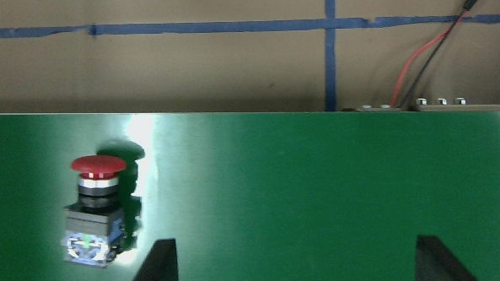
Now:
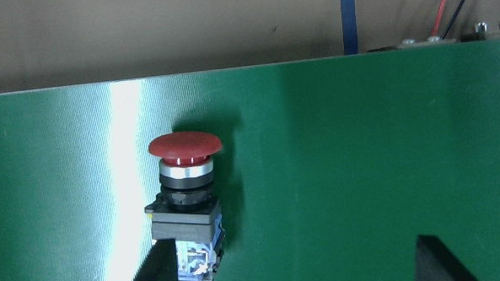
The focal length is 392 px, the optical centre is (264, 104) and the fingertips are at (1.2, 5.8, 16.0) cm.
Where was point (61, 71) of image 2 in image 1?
[104, 100]
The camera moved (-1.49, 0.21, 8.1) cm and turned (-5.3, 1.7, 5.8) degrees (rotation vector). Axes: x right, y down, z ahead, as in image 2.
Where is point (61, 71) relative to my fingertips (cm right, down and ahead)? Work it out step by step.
Same point in image 1: (104, 100)
Lens distortion: small
Without the rotation = (104, 100) rotated by (5.3, -1.7, -5.8) degrees = (88, 80)
Shift in x = 88 - 61 = 27 px
Pixels from centre = 88 - 264 = -176 px
Depth = (focal length * move right - pixels from centre * move ahead) / shift = (392 * (-1.49) - (-176) * 8.1) / 27 = (-584.08 - (-1425.6)) / 27 = 841.52 / 27 = 31.2 cm
Right of the camera = (x - centre x) * depth / focal length = (61 - 264) * 31.2 / 392 = -16.2 cm
Down from the camera = (y - centre y) * depth / focal length = (71 - 104) * 31.2 / 392 = -2.6 cm
From the fingertips = (right, down, depth) - fingertips = (-16.2, -2.6, 31.2) - (1.2, 5.8, 16.0) = (-17.4, -8.4, 15.2) cm
Is that point where the fingertips would close? no
